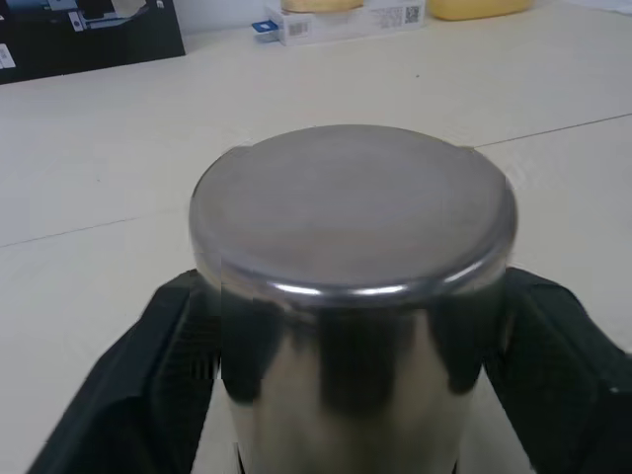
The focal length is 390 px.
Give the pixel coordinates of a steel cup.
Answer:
(352,296)

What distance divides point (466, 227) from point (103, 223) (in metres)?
0.188

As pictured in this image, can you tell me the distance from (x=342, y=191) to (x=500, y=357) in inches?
1.80

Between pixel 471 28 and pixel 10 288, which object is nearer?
pixel 10 288

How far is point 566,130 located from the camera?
24.4cm

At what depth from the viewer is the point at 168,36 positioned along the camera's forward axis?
1.340 ft

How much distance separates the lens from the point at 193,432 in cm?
7.0

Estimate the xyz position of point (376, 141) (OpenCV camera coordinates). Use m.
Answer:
(0.013, -0.020, 0.082)

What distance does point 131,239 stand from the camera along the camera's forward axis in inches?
7.25

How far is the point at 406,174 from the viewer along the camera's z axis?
7.3 centimetres

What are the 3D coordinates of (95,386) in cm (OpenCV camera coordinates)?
(-3.4, 2.3, 6.0)

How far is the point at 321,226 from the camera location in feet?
0.207

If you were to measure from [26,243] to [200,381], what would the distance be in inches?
6.63

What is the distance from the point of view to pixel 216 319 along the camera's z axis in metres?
0.077

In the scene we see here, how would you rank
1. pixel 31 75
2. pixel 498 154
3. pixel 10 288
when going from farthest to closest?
pixel 31 75 > pixel 498 154 > pixel 10 288

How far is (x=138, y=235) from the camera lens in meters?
0.186
